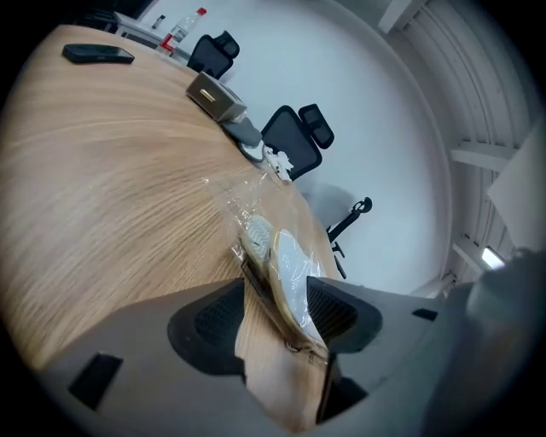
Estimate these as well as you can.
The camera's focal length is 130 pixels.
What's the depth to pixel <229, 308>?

7.1 centimetres

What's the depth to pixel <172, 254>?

7.7 centimetres

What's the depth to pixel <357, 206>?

123.3 centimetres

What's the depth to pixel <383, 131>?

100.9 centimetres

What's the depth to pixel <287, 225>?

29.7 centimetres

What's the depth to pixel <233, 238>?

13.8 centimetres

